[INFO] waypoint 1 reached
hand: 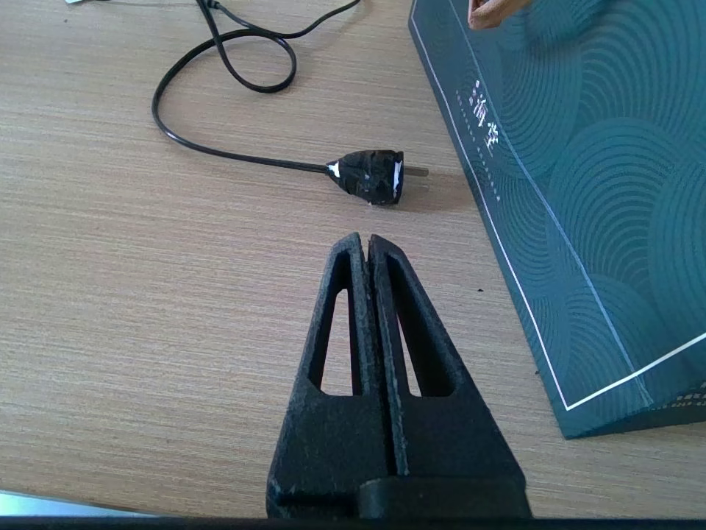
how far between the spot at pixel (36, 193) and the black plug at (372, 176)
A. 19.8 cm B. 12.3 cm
A.
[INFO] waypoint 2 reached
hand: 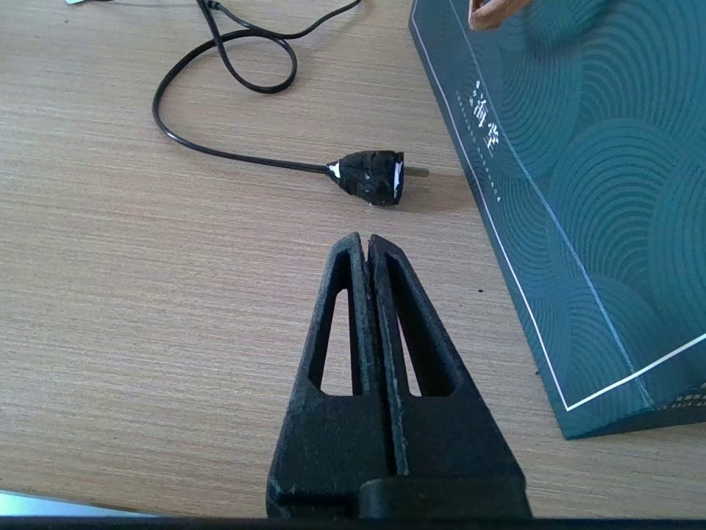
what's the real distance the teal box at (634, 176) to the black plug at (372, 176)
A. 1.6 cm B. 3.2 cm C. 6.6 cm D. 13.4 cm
D.
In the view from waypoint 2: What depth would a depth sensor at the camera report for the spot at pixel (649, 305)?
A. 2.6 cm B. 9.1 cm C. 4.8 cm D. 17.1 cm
D.
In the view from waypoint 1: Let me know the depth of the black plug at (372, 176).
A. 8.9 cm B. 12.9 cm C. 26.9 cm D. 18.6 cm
C.
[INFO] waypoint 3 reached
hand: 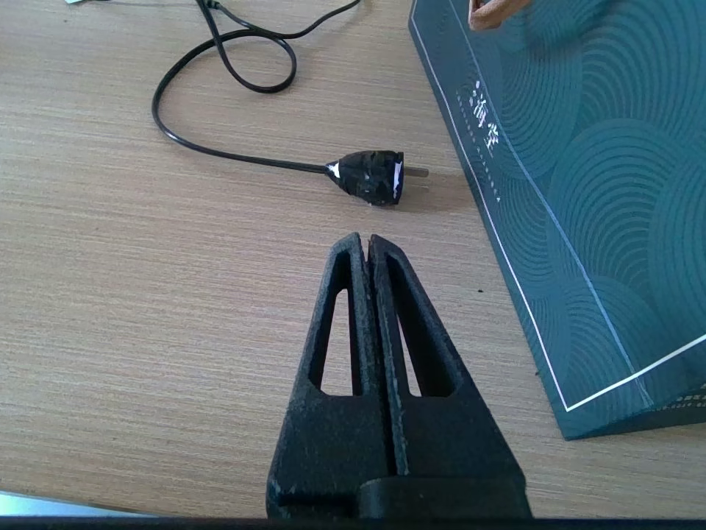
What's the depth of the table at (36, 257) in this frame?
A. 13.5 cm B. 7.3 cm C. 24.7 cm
C.
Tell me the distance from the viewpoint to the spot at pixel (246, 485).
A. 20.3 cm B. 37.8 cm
A.
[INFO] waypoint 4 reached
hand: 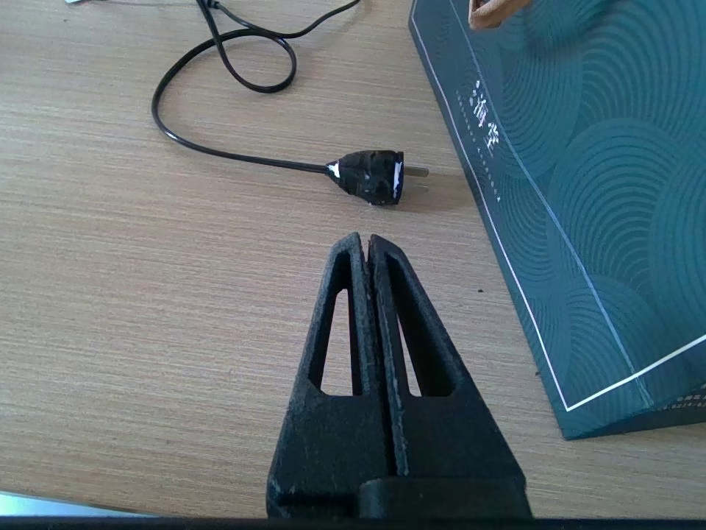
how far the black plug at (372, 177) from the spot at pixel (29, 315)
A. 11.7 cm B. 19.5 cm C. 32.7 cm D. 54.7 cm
B.
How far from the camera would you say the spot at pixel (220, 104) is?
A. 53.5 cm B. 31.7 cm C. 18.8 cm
B.
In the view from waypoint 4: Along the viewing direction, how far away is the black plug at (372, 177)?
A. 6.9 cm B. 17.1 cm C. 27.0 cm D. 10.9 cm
C.
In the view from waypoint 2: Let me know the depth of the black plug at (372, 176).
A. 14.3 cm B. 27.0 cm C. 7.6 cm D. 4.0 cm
B.
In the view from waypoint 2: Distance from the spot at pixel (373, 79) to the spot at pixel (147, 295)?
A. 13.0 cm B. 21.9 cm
B.
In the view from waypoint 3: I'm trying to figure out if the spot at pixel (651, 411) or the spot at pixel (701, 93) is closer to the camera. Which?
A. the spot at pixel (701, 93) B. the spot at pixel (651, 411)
A.
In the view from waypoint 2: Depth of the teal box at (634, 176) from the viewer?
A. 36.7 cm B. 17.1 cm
B.
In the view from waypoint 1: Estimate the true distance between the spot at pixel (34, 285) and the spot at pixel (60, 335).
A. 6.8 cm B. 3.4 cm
B.
